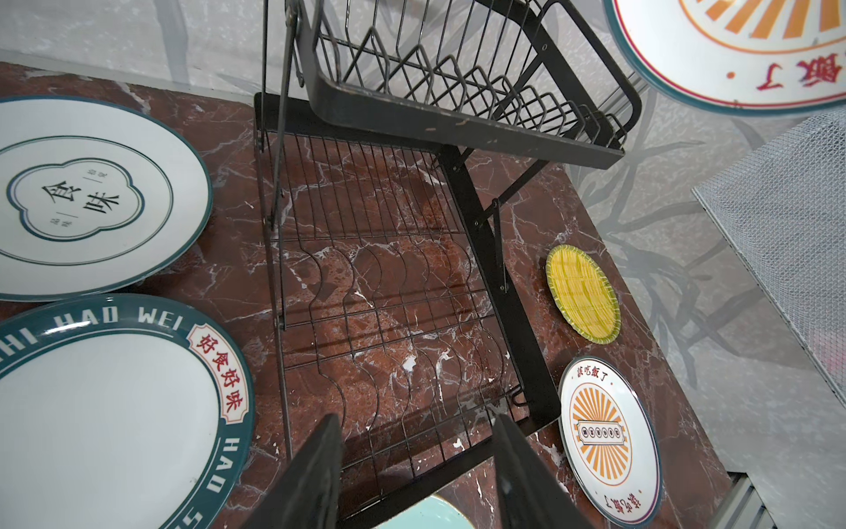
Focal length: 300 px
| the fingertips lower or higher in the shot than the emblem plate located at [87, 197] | lower |
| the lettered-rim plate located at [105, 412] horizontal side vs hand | left |
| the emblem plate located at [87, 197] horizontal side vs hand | left |
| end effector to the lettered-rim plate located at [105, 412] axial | 0.090 meters |
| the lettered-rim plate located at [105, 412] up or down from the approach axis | down |
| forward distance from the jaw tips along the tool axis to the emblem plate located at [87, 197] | 0.210 meters |
